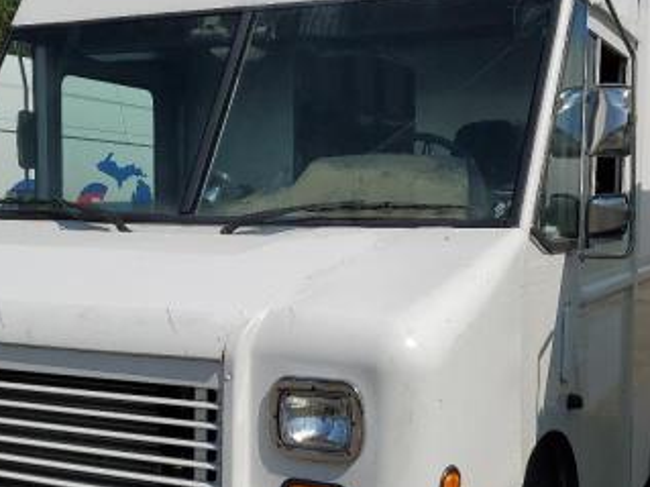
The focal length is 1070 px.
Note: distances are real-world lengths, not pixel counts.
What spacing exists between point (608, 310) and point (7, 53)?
2876 mm

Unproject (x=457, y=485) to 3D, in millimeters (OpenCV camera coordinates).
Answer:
(369, 675, 2938)

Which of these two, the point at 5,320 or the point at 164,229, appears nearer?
the point at 5,320

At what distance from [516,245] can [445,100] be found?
2.40 feet

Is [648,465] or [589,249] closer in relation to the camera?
[589,249]

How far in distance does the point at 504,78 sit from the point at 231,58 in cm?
108

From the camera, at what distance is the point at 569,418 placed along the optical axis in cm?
401

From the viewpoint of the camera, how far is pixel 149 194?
4.15 meters

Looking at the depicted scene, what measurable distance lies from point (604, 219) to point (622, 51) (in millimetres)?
1026

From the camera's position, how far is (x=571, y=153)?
3887 mm

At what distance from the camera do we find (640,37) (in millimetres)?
5015

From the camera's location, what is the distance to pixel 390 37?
4051 millimetres

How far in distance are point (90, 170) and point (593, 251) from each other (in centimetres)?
209

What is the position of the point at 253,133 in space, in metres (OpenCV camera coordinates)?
(-0.27, -0.41, 4.04)

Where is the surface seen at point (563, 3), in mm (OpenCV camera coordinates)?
(834, -837, 3804)

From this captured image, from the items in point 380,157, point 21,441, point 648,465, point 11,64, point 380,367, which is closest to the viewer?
point 380,367

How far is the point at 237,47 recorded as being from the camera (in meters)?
4.23

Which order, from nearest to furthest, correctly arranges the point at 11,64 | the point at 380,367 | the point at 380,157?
the point at 380,367 → the point at 380,157 → the point at 11,64

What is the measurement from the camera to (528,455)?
3.52 meters

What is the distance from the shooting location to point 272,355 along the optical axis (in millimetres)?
2896

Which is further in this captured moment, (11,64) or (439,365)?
(11,64)

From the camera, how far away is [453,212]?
3.58 m

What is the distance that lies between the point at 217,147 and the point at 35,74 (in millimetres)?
1218
